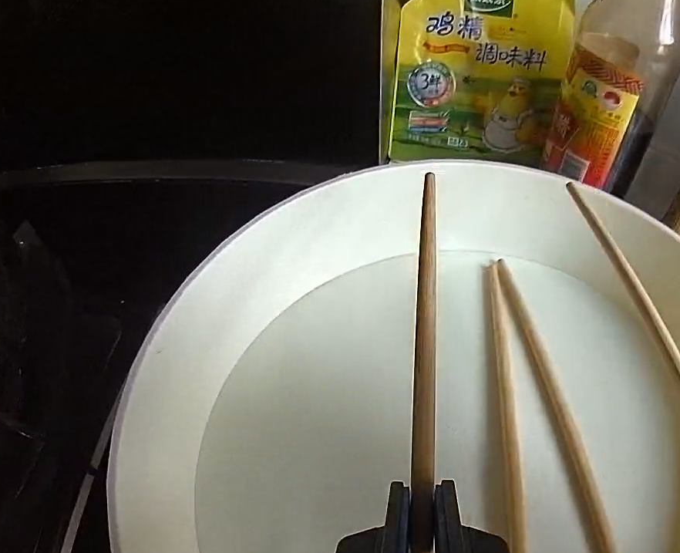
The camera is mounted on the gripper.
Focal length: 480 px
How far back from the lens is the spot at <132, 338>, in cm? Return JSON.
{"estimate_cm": 27.6}
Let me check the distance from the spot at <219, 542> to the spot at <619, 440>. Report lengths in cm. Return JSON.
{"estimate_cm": 19.0}
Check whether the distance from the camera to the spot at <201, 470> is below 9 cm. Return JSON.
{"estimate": false}
